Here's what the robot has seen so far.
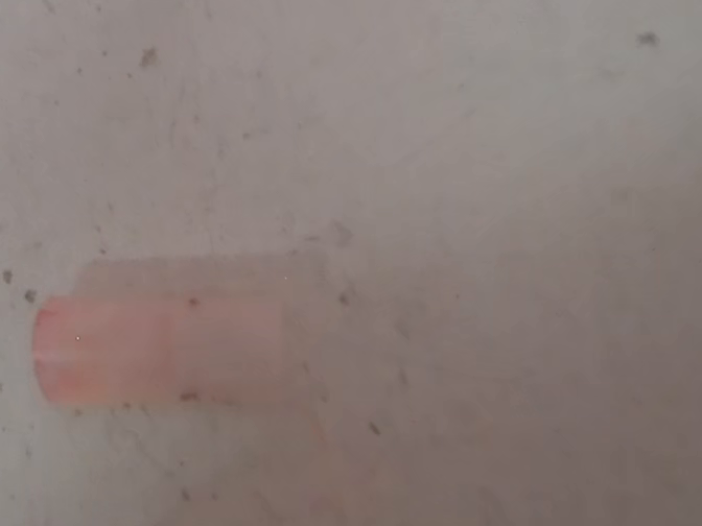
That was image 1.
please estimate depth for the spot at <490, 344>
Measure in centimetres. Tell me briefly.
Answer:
It's 11.2 centimeters away.
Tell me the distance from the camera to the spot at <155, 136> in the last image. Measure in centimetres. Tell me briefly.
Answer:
Its depth is about 11.3 centimeters.
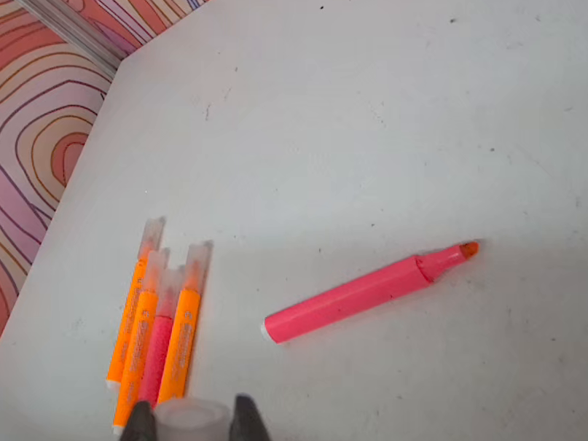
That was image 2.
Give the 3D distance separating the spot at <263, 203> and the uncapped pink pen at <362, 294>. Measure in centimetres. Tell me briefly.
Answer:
About 12.3 centimeters.
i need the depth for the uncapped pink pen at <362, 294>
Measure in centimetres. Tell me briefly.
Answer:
Somewhere near 27.0 centimeters.
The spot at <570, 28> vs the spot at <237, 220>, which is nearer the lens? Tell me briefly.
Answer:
The closer one is the spot at <570, 28>.
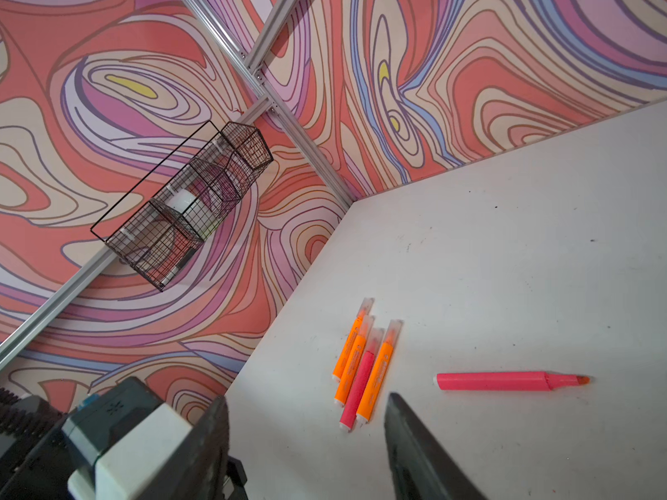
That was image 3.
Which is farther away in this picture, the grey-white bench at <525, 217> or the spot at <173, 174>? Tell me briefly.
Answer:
I think the spot at <173, 174>.
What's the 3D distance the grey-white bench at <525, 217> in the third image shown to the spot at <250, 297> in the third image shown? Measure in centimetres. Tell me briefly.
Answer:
Best guess: 59.1 centimeters.
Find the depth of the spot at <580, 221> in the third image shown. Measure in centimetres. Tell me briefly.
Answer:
Roughly 35.6 centimeters.
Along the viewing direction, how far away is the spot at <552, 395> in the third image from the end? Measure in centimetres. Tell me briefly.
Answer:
Looks like 11.2 centimeters.
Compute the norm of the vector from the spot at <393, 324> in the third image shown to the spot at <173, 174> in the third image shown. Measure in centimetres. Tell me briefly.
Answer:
Close to 56.3 centimeters.
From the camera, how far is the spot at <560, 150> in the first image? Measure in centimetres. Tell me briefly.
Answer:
11.9 centimeters from the camera.
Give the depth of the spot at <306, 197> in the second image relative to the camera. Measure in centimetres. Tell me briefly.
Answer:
I'd say 34.3 centimeters.
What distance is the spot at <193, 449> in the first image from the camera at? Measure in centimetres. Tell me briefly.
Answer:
Estimated at 10.4 centimeters.
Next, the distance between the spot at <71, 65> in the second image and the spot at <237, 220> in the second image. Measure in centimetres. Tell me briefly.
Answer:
About 54.9 centimeters.
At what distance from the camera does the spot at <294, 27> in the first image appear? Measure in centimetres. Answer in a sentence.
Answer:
The spot at <294, 27> in the first image sits about 11.9 centimeters away.
